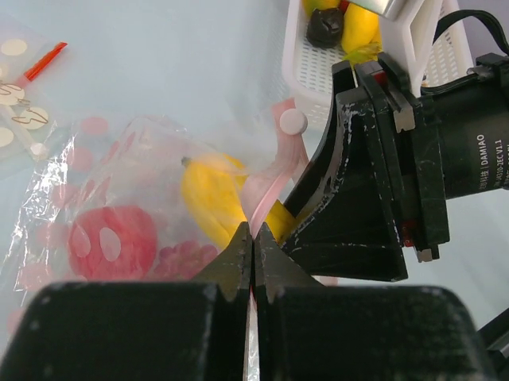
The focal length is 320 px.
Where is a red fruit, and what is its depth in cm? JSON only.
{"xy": [111, 238], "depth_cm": 29.7}
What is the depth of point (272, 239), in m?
0.12
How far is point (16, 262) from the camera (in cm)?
29.5
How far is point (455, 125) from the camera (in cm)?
12.9
